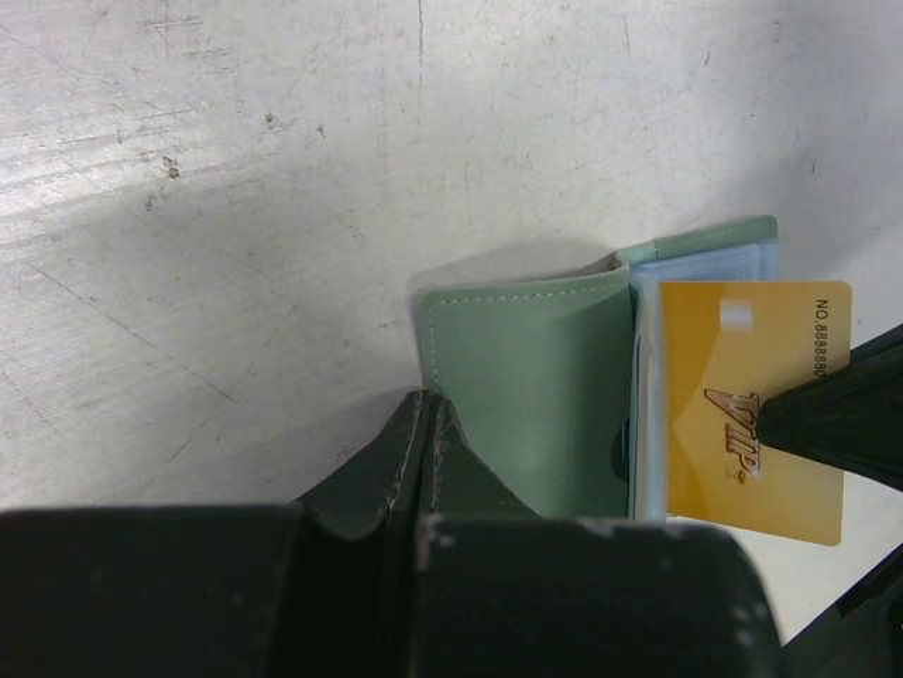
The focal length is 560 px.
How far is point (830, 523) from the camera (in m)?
0.163
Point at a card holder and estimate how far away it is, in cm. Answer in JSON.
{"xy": [531, 359], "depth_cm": 16.4}
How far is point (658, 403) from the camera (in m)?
0.176
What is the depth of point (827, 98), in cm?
21.2
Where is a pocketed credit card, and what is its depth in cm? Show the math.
Pixel: (744, 342)
Endpoints: (756, 281), (756, 530)
Size in pixels = 530 - 281 = 249 px
True size ~ 7.7 cm
Depth = focal length * true size / size in pixels = 560 * 7.7 / 249 = 17.3 cm
